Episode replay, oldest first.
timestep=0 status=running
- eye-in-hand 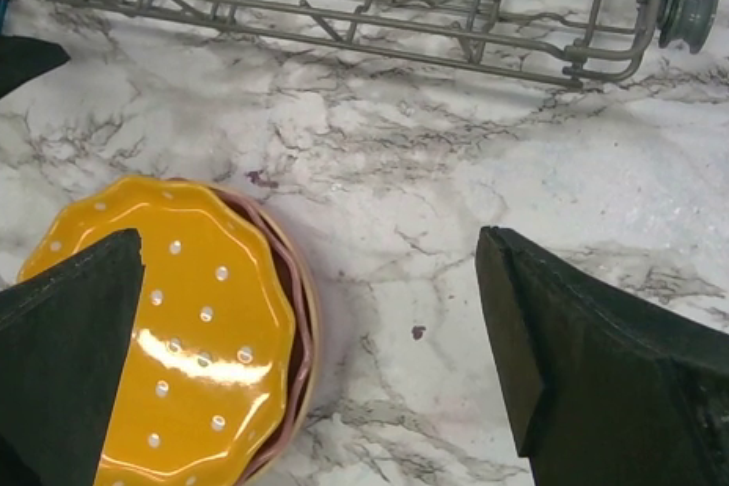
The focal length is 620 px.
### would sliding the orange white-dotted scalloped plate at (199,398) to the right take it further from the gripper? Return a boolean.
False

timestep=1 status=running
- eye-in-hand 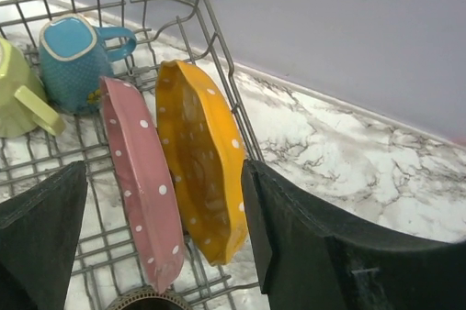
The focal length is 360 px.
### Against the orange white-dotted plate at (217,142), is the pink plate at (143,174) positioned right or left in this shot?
left

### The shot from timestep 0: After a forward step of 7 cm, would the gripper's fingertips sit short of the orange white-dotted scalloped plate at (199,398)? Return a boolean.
False

